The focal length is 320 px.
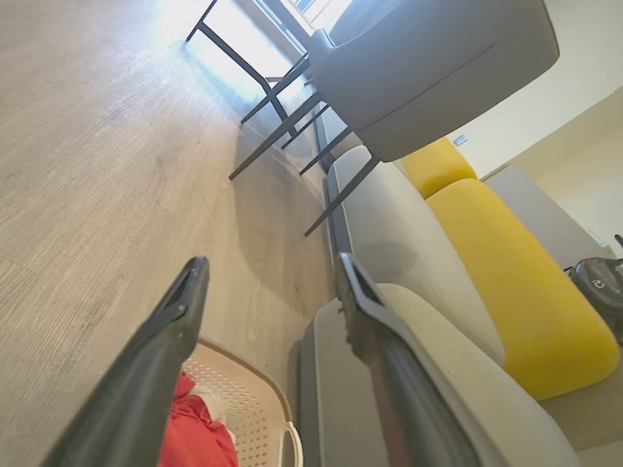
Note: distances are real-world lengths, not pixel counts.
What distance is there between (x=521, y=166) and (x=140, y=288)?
8.465 ft

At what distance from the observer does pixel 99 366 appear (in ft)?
1.553

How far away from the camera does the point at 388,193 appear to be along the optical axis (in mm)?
1374

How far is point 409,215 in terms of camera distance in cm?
128.4

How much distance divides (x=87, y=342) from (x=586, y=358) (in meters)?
1.591

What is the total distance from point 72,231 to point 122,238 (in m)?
0.097

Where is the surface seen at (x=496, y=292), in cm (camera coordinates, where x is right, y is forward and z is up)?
(81.6, 148.4, -25.9)

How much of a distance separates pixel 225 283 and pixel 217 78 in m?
1.138

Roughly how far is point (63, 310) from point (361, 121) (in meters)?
0.906

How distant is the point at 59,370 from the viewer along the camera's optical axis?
0.427 m

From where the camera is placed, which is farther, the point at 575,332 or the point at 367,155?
the point at 367,155

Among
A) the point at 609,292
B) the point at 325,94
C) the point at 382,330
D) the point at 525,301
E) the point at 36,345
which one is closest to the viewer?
the point at 382,330

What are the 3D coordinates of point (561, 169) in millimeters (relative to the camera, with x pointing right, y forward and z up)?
(1763, 2342, 455)

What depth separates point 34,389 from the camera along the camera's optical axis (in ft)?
1.284

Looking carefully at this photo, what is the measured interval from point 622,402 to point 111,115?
6.531 ft

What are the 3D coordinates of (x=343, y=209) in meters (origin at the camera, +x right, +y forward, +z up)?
(0.145, 1.488, 0.114)

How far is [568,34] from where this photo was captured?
251.2 cm

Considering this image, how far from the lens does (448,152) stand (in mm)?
2191

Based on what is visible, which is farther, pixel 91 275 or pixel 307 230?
pixel 307 230

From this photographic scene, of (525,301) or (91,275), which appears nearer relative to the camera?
(91,275)

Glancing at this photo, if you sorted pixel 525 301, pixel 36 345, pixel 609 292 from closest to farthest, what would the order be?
pixel 36 345
pixel 525 301
pixel 609 292

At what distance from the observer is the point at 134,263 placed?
2.038 feet

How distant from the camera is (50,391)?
405 mm
